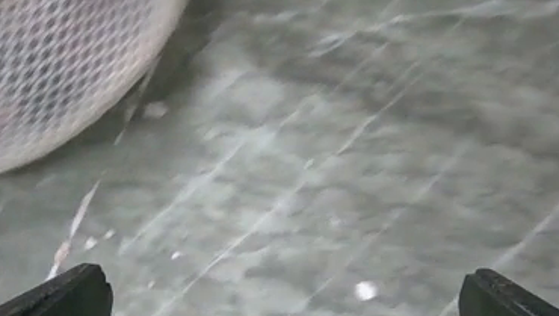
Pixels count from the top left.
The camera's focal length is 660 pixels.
Question: Next, the distance between the spot at pixel (268,301) and the spot at pixel (117,168).
A) 6.3 inches B) 3.2 inches
Answer: B) 3.2 inches

Question: Find the depth of the spot at pixel (268,301).
A) 15.3 inches B) 9.9 inches
Answer: B) 9.9 inches

Question: Estimate, in the real 3D scene, the distance from the spot at pixel (53,251) to the spot at pixel (443,94).
A) 18.7 inches B) 6.6 inches C) 11.1 inches
Answer: B) 6.6 inches

